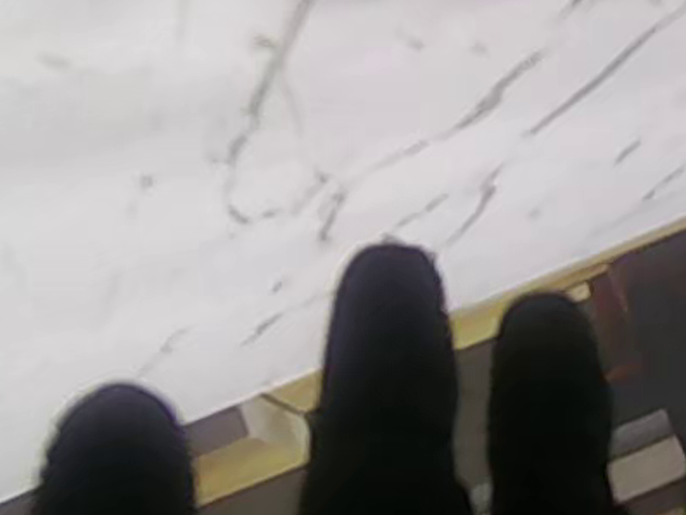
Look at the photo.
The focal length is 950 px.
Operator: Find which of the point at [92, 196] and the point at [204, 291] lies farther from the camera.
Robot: the point at [204, 291]
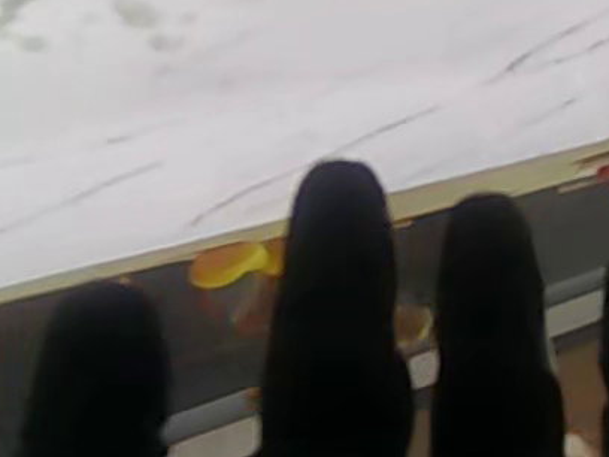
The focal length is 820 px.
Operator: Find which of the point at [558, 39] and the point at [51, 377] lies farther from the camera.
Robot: the point at [558, 39]
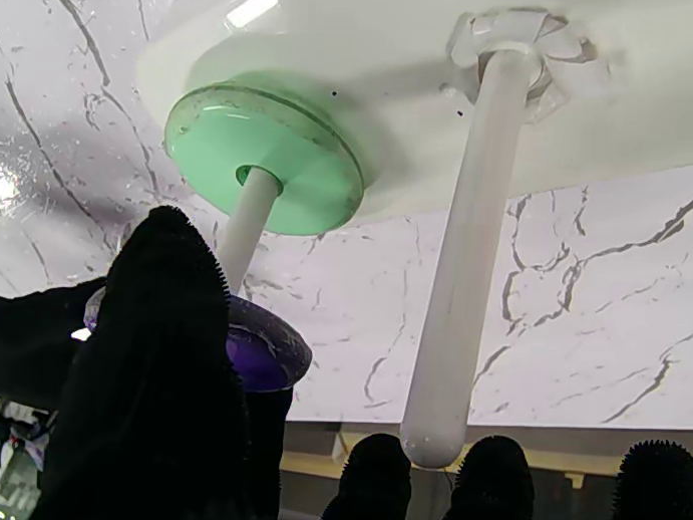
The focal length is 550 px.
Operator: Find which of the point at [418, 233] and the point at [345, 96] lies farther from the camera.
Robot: the point at [418, 233]
